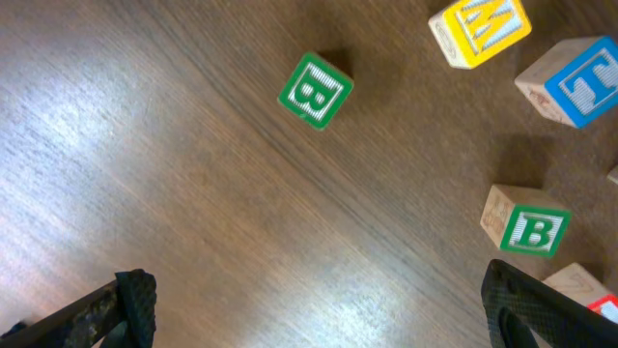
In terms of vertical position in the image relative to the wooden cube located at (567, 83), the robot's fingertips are further down.
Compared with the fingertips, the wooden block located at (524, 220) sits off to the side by 12.0 centimetres to the right.
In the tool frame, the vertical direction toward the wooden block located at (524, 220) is down.
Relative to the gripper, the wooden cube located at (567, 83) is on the right.
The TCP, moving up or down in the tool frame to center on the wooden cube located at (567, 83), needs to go 4.6 centimetres up.
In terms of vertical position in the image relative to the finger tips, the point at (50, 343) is further down.
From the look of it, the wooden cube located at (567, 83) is 14.6 centimetres from the camera.
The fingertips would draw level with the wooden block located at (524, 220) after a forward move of 7.3 centimetres.
